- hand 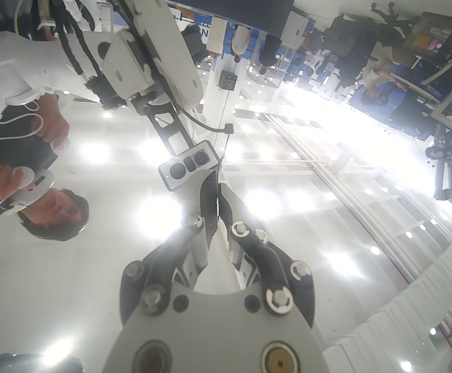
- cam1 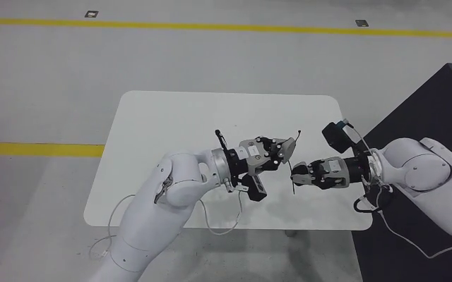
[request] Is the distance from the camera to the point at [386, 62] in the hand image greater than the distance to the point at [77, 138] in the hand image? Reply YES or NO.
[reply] NO
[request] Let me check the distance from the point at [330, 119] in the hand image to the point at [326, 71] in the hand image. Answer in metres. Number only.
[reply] 2.81
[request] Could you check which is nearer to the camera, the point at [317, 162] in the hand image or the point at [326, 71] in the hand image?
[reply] point at [326, 71] in the hand image
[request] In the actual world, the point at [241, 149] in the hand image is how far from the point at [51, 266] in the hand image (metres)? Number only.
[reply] 6.15
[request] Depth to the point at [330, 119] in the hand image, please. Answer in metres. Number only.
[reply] 6.11
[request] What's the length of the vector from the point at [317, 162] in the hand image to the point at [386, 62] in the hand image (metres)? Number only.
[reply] 4.36
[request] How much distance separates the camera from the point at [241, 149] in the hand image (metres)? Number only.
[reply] 6.72
